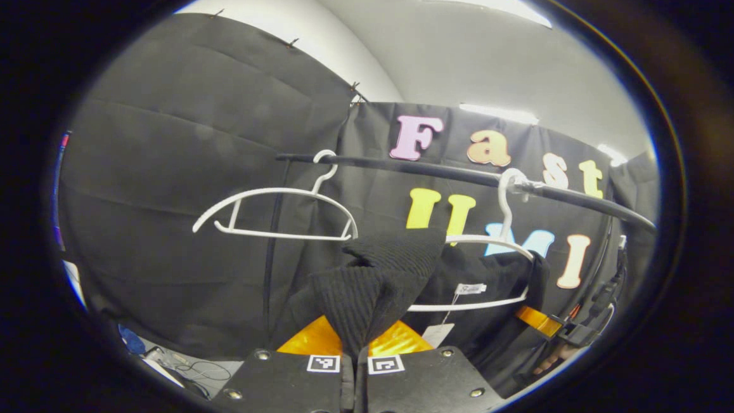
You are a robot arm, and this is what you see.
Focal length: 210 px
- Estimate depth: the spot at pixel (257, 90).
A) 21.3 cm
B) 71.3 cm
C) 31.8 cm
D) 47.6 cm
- B
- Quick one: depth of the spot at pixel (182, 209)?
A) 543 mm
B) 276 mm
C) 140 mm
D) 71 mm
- A
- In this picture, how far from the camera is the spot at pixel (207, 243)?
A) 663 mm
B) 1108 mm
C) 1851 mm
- A
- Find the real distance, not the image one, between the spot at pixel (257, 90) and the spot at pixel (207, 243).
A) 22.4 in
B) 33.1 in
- B
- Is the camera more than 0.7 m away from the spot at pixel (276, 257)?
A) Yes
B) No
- A
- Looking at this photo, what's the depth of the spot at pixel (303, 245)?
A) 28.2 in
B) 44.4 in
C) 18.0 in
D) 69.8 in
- B
